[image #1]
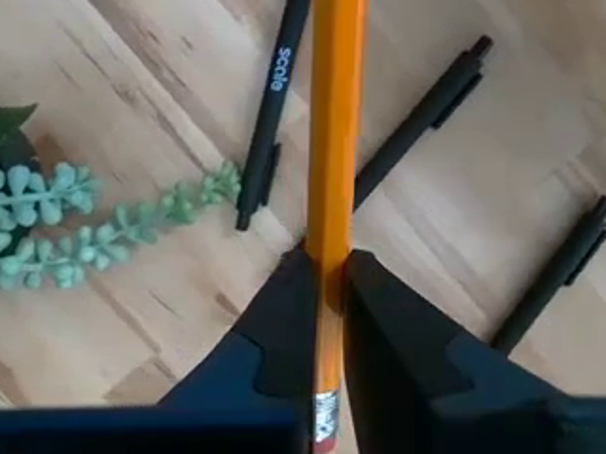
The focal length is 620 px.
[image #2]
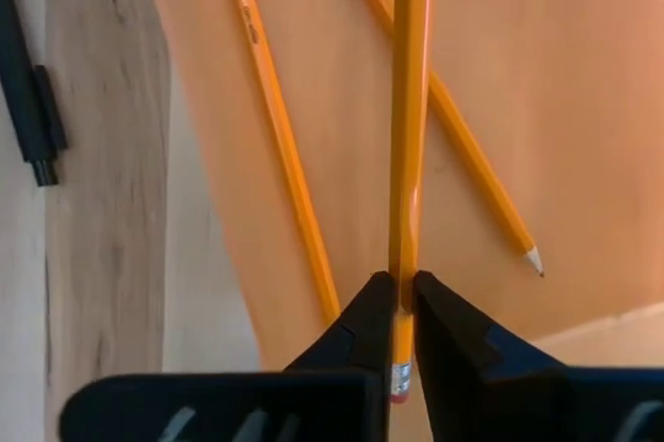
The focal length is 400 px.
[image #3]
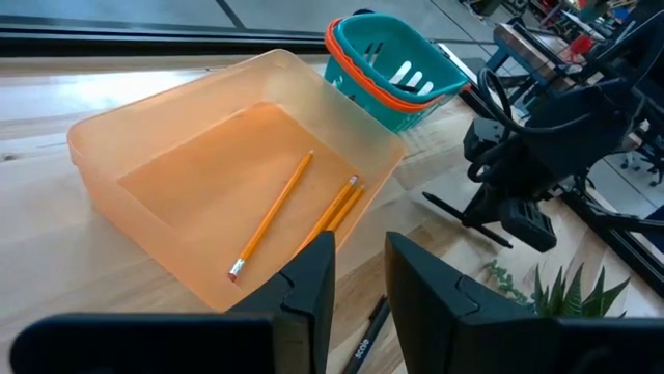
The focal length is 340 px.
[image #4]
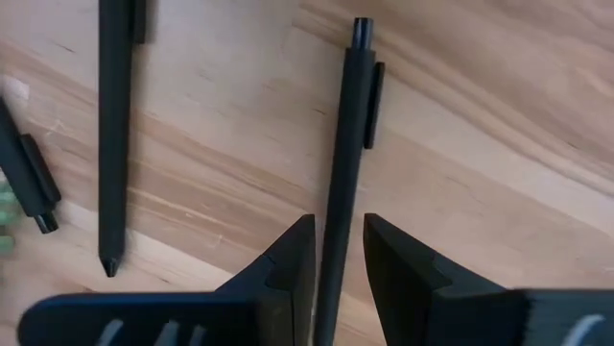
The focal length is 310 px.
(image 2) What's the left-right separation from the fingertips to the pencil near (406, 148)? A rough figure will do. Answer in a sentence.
Seen from the wrist camera, the pencil near (406, 148) is offset from the fingertips by 2 millimetres to the left.

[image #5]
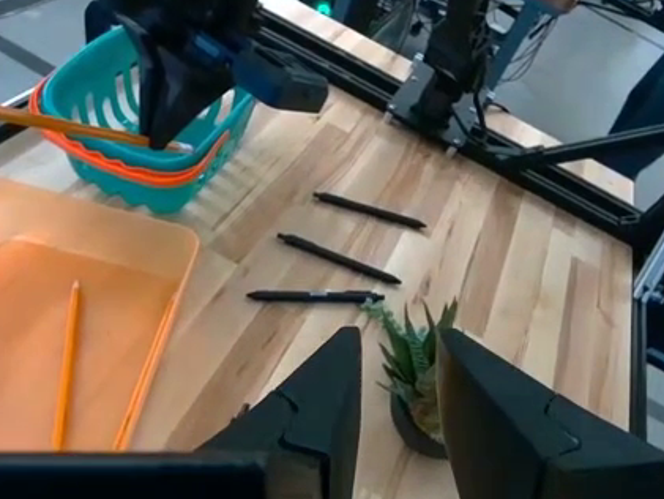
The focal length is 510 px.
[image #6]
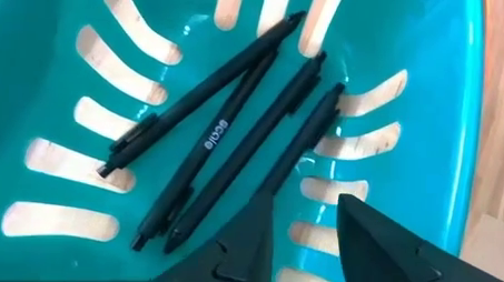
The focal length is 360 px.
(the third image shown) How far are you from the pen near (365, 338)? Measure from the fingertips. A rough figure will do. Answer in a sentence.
The separation between the fingertips and the pen near (365, 338) measures 204 millimetres.

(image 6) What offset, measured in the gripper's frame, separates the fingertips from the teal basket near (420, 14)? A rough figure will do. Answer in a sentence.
To touch the teal basket near (420, 14), the robot must shift its gripper 49 millimetres to the right, 57 millimetres up and 64 millimetres forward.

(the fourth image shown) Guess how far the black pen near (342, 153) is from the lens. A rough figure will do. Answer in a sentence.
From where the picture was taken, the black pen near (342, 153) is about 111 millimetres away.

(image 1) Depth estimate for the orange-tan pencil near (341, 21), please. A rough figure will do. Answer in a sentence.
The orange-tan pencil near (341, 21) has a depth from the camera of 89 millimetres.

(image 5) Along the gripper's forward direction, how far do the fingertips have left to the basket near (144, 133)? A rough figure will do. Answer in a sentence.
Along the tool axis, the basket near (144, 133) sits beyond the tool tip by 257 millimetres.

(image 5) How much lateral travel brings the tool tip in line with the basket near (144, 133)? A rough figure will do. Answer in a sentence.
For the fingers to line up with the basket near (144, 133), the hand should shift 157 millimetres to the left.

